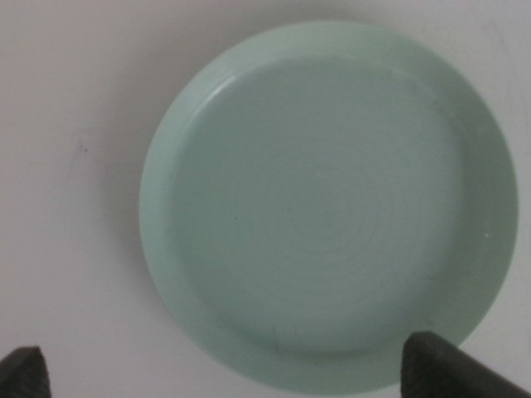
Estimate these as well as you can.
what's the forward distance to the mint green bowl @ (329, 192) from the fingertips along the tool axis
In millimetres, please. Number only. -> 180
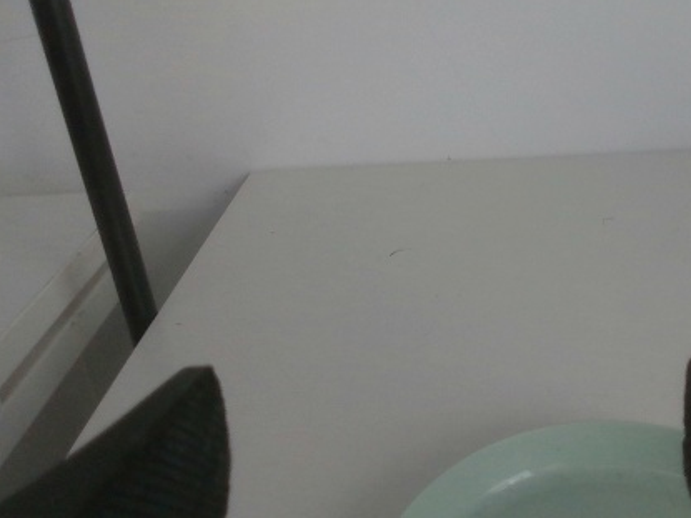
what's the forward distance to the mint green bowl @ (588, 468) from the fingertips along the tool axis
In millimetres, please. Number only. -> 156
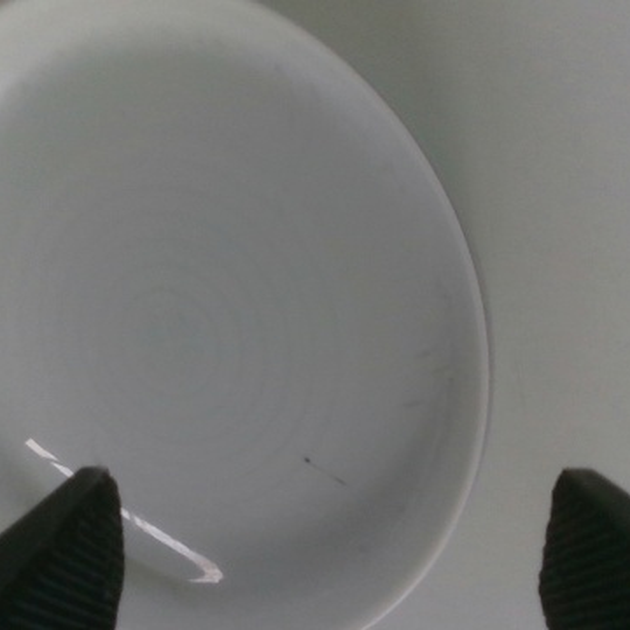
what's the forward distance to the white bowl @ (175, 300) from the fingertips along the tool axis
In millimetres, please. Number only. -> 91
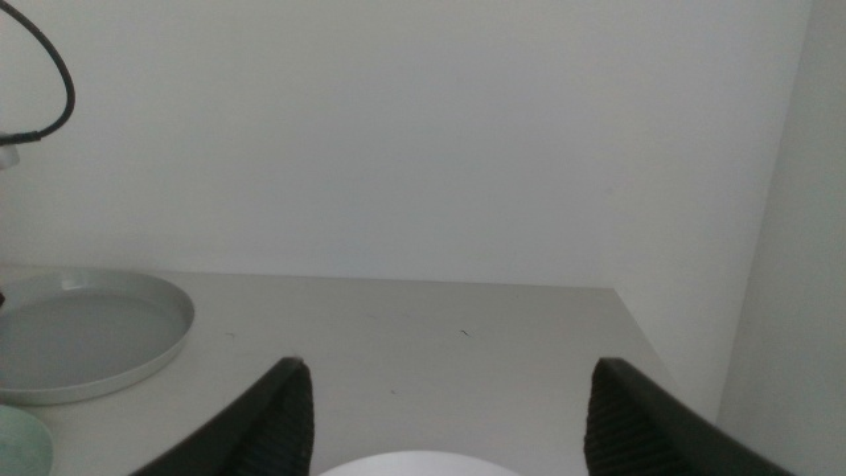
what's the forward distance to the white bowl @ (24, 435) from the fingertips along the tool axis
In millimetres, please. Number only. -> 207
